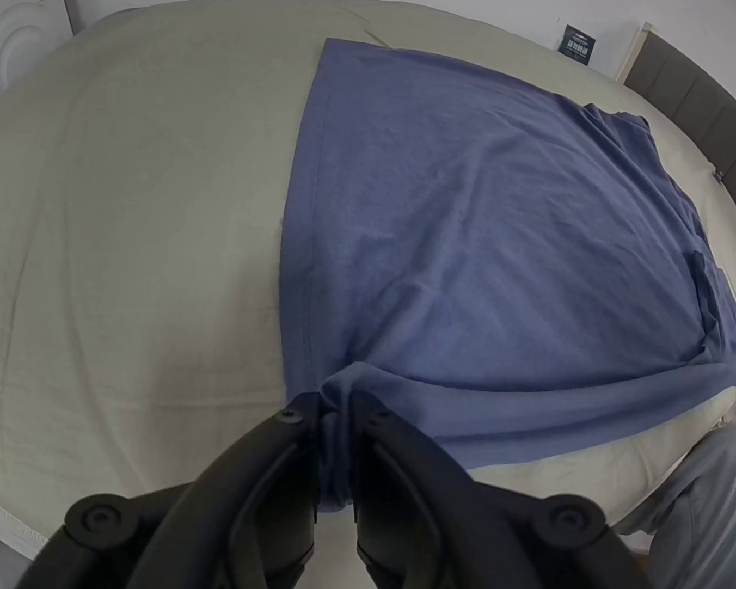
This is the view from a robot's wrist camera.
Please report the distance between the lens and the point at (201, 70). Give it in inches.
10.2
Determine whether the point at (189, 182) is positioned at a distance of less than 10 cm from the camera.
no
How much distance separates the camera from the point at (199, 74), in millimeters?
254
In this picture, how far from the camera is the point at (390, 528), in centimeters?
7.0
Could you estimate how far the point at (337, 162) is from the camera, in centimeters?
21.2
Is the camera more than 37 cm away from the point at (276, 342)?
no
